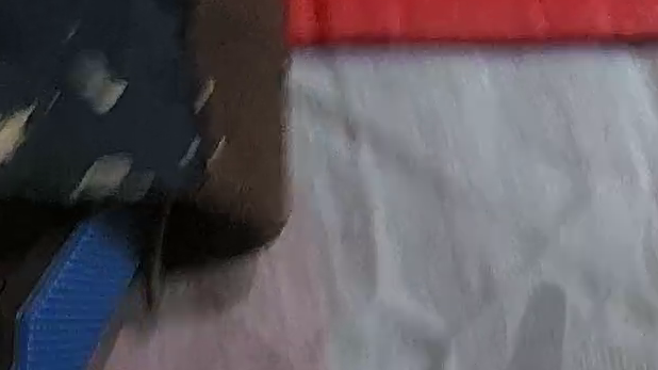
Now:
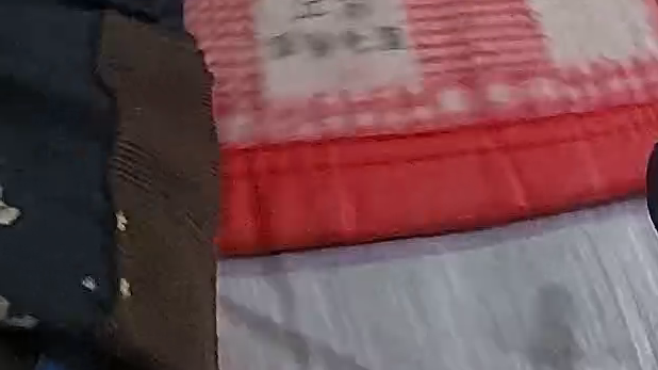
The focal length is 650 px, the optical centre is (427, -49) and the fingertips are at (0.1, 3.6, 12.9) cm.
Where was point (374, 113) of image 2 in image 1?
out of view
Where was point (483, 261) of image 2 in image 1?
[509, 71]
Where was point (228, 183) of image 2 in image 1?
out of view
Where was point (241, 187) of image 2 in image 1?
out of view
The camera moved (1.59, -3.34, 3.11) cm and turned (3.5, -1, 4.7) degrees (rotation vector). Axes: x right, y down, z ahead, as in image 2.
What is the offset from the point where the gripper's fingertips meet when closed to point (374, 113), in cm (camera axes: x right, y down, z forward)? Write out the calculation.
In image 1: out of view, so can't triangulate
Estimated depth ≈ 16.7 cm
Right of the camera = (x - centre x) × depth / focal length = (374 - 427) × 16.7 / 650 = -1.4 cm
Down from the camera = (y - centre y) × depth / focal length = (113 - (-49)) × 16.7 / 650 = 4.2 cm
From the fingertips = (right, down, depth) - fingertips = (-1.4, 4.2, 16.7) - (0.1, 3.6, 12.9) = (-1.5, 0.6, 3.8) cm
Between the fingers? no
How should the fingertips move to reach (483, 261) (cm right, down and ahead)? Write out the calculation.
In image 1: (509, 71)
Lens distortion: too large to triangulate
Estimated depth ≈ 14.7 cm
Right of the camera ≈ 1.4 cm
Down from the camera ≈ 7.6 cm
From the fingertips = (right, down, depth) - fingertips = (1.4, 7.6, 14.7) - (0.1, 3.6, 12.9) = (1.3, 4.0, 1.8) cm
Between the fingers? no
